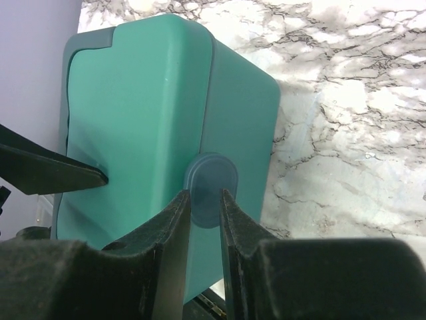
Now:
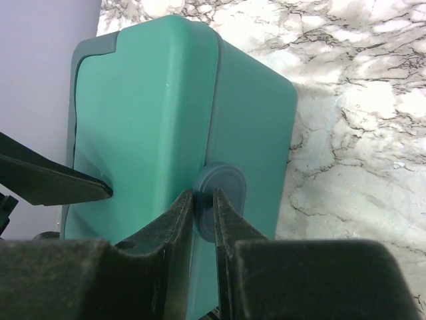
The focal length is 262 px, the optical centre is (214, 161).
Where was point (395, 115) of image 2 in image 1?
[366, 110]
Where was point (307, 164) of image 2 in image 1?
[289, 155]
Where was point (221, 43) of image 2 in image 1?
[214, 41]
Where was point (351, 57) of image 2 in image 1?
[328, 57]
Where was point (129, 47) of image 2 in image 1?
[126, 43]
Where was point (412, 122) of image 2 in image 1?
[381, 116]
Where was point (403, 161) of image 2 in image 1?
[374, 151]
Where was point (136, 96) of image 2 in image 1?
[134, 89]
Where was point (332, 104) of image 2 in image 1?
[312, 100]
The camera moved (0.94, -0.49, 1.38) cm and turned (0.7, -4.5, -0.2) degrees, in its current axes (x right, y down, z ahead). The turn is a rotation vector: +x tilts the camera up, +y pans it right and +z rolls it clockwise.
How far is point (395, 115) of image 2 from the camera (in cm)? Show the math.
In image 1: (366, 110)
Lens distortion: small
Corrected for the turn = (366, 110) rotated by (-0.7, 4.5, 0.2) degrees = (395, 111)
Parallax in y = 111 - 115 = -4 px, too small to triangulate
Estimated depth: about 20.1 cm
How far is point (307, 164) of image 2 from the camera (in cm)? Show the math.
In image 1: (289, 155)
Lens distortion: small
Corrected for the turn = (289, 155) rotated by (-0.7, 4.5, 0.2) degrees = (312, 158)
Parallax in y = 158 - 164 = -6 px, too small to triangulate
Estimated depth: about 24.6 cm
